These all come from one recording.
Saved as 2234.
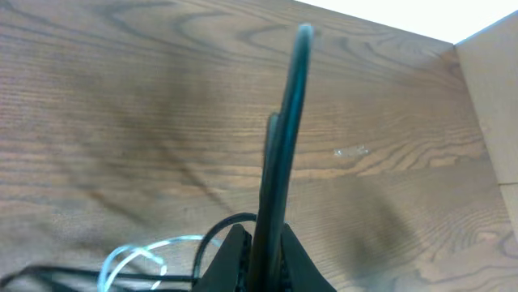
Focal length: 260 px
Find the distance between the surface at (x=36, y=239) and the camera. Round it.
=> Approximately 0.26 m.
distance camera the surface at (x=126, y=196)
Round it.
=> Roughly 0.30 m from the viewpoint.
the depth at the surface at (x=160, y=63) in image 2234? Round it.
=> Looks like 0.36 m.
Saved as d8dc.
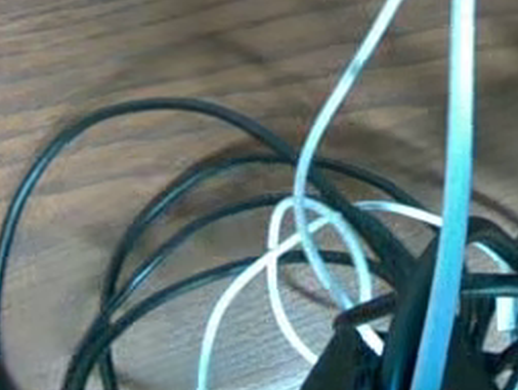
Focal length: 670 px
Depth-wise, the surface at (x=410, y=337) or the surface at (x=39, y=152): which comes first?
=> The closer one is the surface at (x=410, y=337).
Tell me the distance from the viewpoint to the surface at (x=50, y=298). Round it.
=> Maybe 0.29 m.
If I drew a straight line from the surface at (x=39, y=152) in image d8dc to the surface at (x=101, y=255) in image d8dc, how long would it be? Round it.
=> approx 0.05 m
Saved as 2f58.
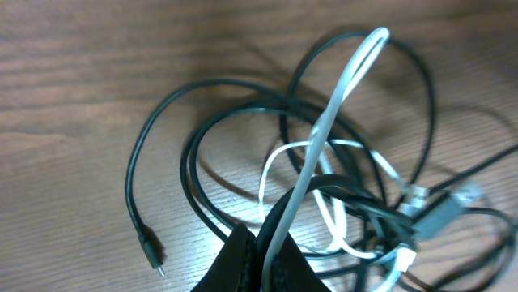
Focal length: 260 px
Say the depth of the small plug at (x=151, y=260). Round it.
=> It's about 0.19 m away.
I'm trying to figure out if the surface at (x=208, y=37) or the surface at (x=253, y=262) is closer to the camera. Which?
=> The nearer one is the surface at (x=253, y=262).
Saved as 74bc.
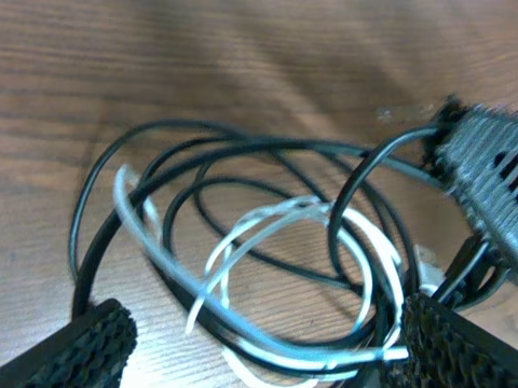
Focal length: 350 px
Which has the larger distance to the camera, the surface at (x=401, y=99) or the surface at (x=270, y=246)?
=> Looks like the surface at (x=401, y=99).
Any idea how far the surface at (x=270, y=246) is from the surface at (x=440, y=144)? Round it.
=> I get 0.18 m.
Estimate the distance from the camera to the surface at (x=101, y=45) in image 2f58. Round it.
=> Roughly 0.18 m.
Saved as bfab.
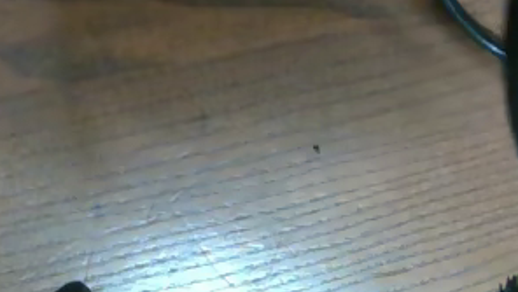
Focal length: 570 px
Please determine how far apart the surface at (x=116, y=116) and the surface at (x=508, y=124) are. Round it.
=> Close to 0.12 m.
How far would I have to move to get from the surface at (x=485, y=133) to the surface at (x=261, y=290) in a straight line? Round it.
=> They're about 0.09 m apart.
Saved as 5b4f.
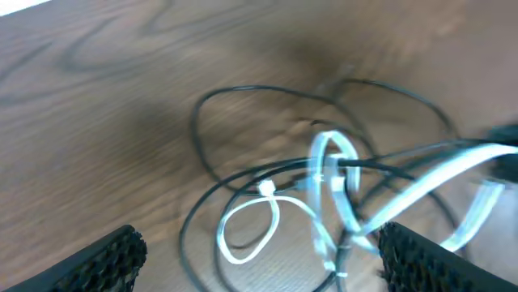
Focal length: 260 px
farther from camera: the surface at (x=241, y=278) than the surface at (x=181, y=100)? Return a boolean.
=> false
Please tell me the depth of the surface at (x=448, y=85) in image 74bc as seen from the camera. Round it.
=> It's roughly 0.37 m from the lens.
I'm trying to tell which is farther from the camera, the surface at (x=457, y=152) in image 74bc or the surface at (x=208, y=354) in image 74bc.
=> It would be the surface at (x=208, y=354) in image 74bc.
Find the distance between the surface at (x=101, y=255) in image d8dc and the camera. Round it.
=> About 0.29 m from the camera.
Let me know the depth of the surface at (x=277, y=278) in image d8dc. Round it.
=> The camera is 0.28 m from the surface at (x=277, y=278) in image d8dc.
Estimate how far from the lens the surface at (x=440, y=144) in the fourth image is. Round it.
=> 0.11 m.
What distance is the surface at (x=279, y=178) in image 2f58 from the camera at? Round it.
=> Roughly 0.20 m from the viewpoint.
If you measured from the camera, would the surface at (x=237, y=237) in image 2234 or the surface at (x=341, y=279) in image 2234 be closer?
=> The nearer one is the surface at (x=237, y=237) in image 2234.
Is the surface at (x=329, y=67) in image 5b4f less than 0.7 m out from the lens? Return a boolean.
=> true
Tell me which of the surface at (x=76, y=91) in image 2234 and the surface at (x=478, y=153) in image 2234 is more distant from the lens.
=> The more distant is the surface at (x=478, y=153) in image 2234.
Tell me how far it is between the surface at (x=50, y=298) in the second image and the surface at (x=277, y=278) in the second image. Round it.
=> My estimate is 0.09 m.
